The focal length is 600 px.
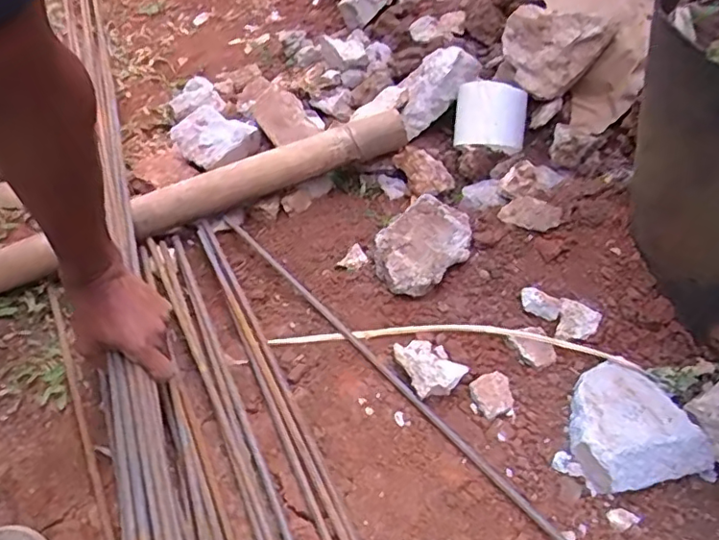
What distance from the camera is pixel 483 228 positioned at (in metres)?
0.658

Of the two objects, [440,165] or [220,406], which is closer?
[220,406]

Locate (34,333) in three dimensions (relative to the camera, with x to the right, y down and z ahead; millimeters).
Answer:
(-360, 71, 664)

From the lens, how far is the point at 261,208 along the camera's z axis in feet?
2.470

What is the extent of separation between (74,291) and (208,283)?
0.218 meters

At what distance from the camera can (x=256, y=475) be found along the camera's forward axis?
52.4cm

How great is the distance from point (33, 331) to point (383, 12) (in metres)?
0.671

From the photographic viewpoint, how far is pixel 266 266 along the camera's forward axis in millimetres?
713

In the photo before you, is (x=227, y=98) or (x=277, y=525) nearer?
(x=277, y=525)

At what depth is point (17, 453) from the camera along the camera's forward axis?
1.897 feet

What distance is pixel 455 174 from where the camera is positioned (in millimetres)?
756

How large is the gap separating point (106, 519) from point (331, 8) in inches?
32.55

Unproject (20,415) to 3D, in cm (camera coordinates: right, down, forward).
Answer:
(-34.1, 14.6, 60.5)

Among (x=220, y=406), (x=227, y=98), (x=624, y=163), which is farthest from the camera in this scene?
(x=227, y=98)

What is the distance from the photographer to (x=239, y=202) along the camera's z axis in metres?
0.753

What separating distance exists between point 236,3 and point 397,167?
2.029ft

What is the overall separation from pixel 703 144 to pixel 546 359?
0.236 meters

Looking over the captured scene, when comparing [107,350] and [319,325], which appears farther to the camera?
[319,325]

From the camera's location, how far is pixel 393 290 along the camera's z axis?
2.078 ft

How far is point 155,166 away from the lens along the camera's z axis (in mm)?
816

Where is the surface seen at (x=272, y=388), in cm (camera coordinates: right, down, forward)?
(-8.4, 11.4, 57.7)

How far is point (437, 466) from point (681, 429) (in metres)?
0.210

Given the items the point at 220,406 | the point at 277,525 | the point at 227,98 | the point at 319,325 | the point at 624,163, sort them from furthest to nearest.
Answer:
the point at 227,98 > the point at 624,163 > the point at 319,325 > the point at 220,406 > the point at 277,525
